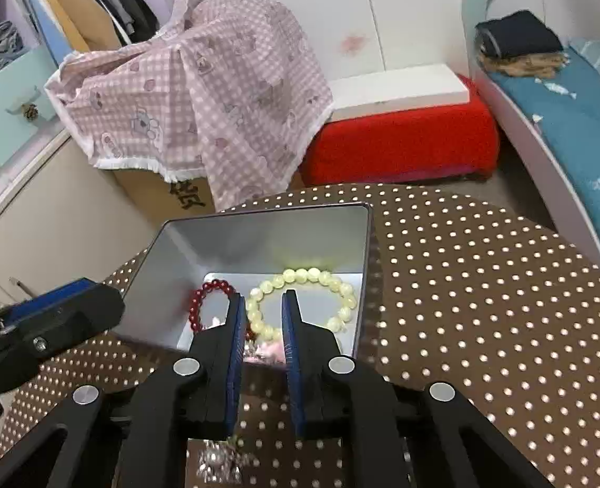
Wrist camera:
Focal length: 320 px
Distance (point (316,141), point (298,417)) (inches):
43.6
point (145,203) range from camera (inches):
37.2
closest to lens, point (298,417) or point (436,359):
point (298,417)
